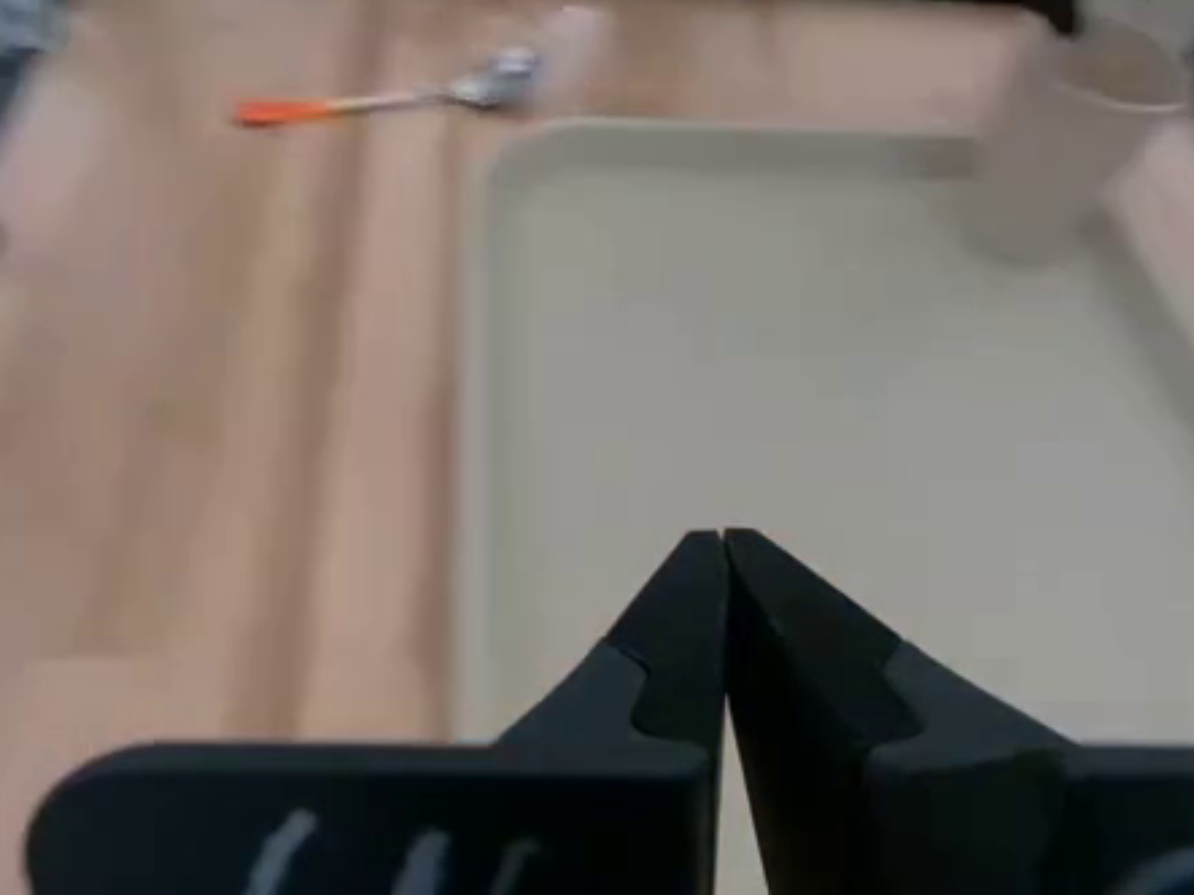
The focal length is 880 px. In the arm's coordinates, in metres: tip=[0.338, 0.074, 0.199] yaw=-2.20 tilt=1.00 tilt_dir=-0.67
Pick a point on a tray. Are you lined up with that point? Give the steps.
Tray: pixel (756, 359)
Going straight down, the gripper lands at: (626, 859)
Error right in the image ≈ 0.057 m
Error up in the image ≈ 0.204 m
Image right, in the arm's axes = (cos(yaw), sin(yaw)) = (cos(-2.20), sin(-2.20)) = (-0.589, -0.808)
Image up, in the arm's axes = (-sin(yaw), cos(yaw)) = (0.808, -0.589)
Move = error right * image right + error up * image up = 0.057 * (-0.589, -0.808) + 0.204 * (0.808, -0.589) = (0.131, -0.166) m
Goal = tip + move = (0.338, 0.074) + (0.131, -0.166) = (0.469, -0.092) m
Length of the move = sqrt(0.131^2 + (-0.166)^2) = 0.211 m
Lined up (within 0.02 m)? 0.211 >= 0.02, so no
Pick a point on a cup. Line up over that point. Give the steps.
Cup: pixel (1103, 84)
Going straight down, the gripper lands at: (626, 859)
Error right in the image ≈ 0.219 m
Error up in the image ≈ 0.315 m
Image right, in the arm's axes = (cos(yaw), sin(yaw)) = (cos(-2.20), sin(-2.20)) = (-0.589, -0.808)
Image up, in the arm's axes = (-sin(yaw), cos(yaw)) = (0.808, -0.589)
Move = error right * image right + error up * image up = 0.219 * (-0.589, -0.808) + 0.315 * (0.808, -0.589) = (0.126, -0.362) m
Goal = tip + move = (0.338, 0.074) + (0.126, -0.362) = (0.464, -0.288) m
Length of the move = sqrt(0.126^2 + (-0.362)^2) = 0.383 m
Lined up before the move (within 0.02 m)? 0.383 >= 0.02, so no
